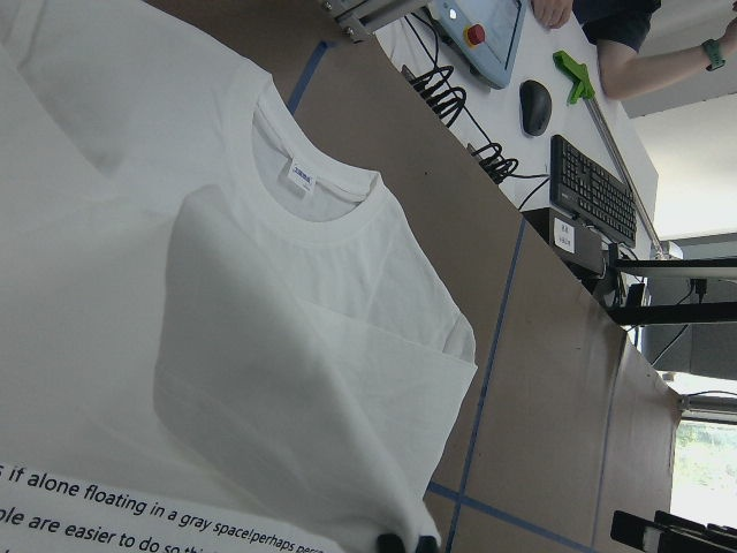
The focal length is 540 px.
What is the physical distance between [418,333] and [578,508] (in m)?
0.481

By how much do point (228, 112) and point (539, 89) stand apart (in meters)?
0.757

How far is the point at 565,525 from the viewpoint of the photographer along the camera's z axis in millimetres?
809

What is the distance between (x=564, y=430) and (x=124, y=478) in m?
0.670

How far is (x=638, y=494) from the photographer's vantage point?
3.381 feet

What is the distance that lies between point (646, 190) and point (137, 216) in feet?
4.745

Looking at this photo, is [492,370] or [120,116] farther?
[492,370]

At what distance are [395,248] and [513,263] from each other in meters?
0.247

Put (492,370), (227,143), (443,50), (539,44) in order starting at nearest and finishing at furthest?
(227,143)
(492,370)
(443,50)
(539,44)

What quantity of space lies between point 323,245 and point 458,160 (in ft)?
0.848

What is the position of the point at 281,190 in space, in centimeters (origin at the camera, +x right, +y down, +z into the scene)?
(-7.7, -7.8, 47.1)

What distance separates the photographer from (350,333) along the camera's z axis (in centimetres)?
51.5

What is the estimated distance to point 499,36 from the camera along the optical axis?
0.908m

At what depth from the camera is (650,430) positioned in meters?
1.102

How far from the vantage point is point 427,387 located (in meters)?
0.585

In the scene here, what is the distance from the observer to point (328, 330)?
0.496 m

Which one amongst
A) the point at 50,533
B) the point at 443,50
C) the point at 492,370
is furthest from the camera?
the point at 443,50

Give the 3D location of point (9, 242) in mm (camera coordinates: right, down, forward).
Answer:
(-215, -22, 320)

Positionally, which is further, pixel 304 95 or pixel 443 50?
pixel 443 50

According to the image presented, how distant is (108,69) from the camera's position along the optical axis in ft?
1.215

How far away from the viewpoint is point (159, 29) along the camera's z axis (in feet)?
1.307

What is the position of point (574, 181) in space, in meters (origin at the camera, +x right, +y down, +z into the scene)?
(0.428, -0.205, 1.118)

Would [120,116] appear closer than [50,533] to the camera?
No
